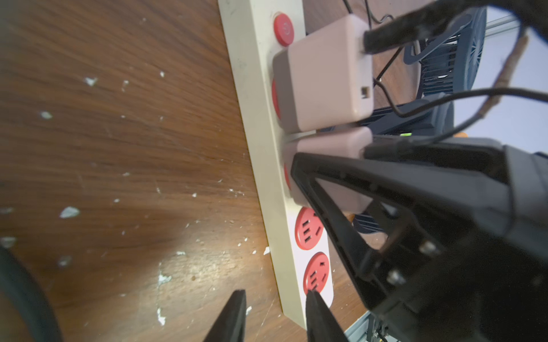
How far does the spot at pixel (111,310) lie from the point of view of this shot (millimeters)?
I'd say 95 mm.

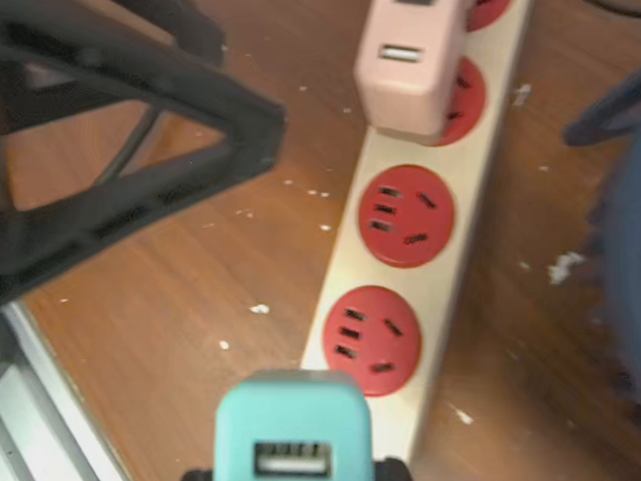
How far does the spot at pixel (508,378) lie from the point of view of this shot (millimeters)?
I'd say 209 mm.

